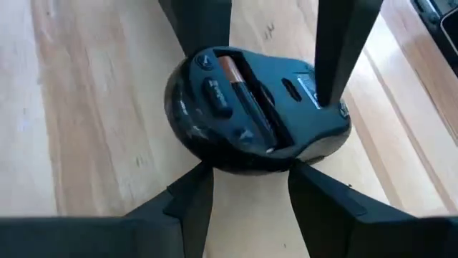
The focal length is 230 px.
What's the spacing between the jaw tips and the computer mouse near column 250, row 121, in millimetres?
That's about 31 mm.
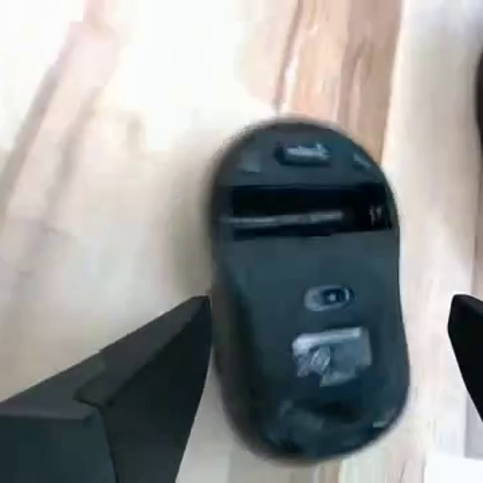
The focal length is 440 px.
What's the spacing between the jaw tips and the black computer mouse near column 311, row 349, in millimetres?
That's about 18 mm.
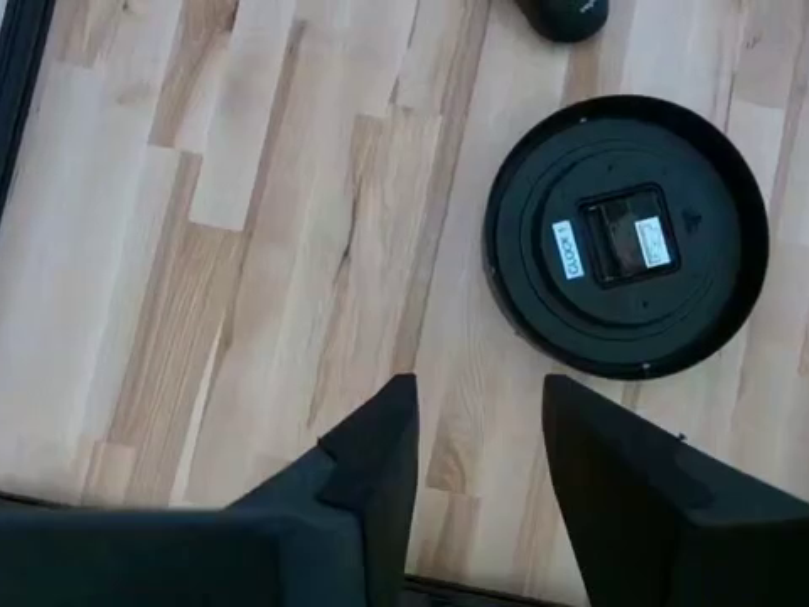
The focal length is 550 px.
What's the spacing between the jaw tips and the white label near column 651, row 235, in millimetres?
That's about 321 mm.
